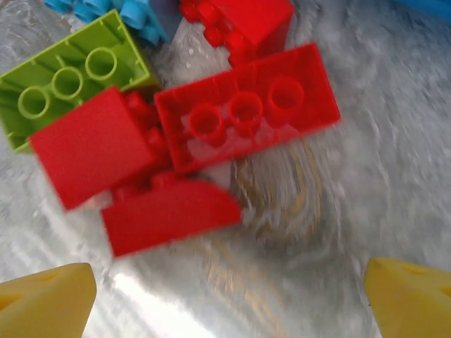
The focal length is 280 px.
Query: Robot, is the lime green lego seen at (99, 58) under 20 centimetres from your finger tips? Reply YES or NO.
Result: YES.
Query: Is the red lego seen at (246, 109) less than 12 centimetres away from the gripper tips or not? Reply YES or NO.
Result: YES.
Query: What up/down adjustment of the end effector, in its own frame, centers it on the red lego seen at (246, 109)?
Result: Up 4.7 centimetres.
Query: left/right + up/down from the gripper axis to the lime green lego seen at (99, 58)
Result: Left 5.2 centimetres, up 6.5 centimetres.
